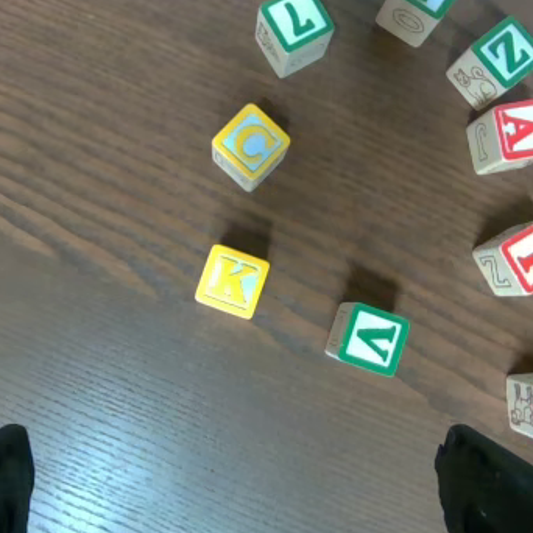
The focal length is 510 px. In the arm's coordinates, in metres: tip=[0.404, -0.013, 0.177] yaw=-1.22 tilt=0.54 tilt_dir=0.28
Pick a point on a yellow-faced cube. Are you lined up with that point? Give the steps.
Yellow-faced cube: pixel (232, 281)
Going straight down, the gripper lands at: (214, 363)
Offset right in the picture ≈ 0.008 m
Offset up in the picture ≈ 0.044 m
Picture right, in the arm's axes = (cos(yaw), sin(yaw)) = (cos(-1.22), sin(-1.22)) = (0.344, -0.939)
Picture up, in the arm's axes = (-sin(yaw), cos(yaw)) = (0.939, 0.344)
Move = offset right × picture right + offset up × picture up = 0.008 × (0.344, -0.939) + 0.044 × (0.939, 0.344) = (0.044, 0.008) m
Goal = tip + move = (0.404, -0.013) + (0.044, 0.008) = (0.448, -0.005) m
Length of the move = √(0.044² + 0.008²) = 0.045 m
Lined up (within 0.02 m)? 0.045 ≥ 0.02, so no
